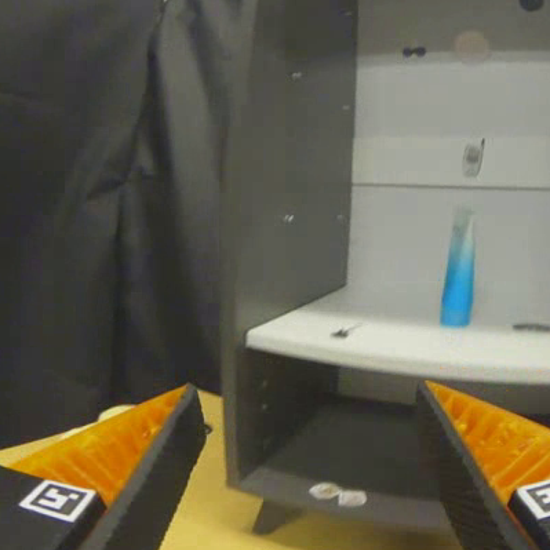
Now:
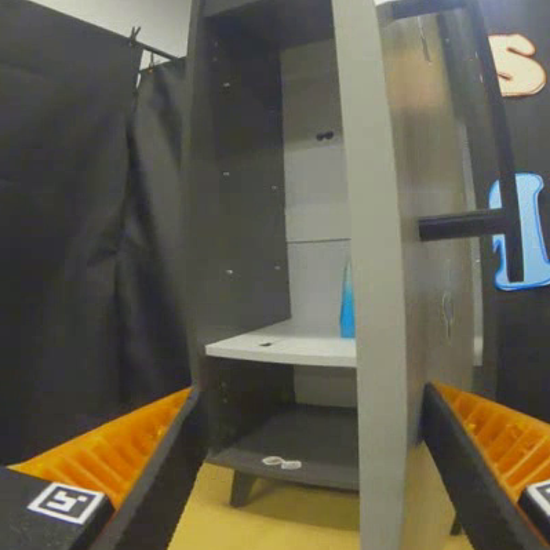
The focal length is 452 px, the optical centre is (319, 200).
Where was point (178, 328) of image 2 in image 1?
[191, 284]
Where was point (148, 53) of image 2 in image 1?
out of view
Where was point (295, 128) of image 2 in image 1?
[374, 40]
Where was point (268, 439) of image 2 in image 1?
[312, 456]
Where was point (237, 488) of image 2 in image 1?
[266, 516]
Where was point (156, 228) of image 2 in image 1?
[174, 160]
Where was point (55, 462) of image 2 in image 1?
on the gripper
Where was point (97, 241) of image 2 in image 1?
[102, 172]
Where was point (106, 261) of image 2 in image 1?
[111, 196]
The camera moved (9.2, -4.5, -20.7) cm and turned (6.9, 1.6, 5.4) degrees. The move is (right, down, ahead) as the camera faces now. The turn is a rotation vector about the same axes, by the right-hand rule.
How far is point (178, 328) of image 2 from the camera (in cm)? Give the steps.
Same point in image 1: (191, 284)
Lens distortion: too large to triangulate
Depth ≈ 121.3 cm
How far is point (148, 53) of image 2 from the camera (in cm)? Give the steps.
Same point in image 1: out of view, so can't triangulate
Depth ≈ 169.5 cm
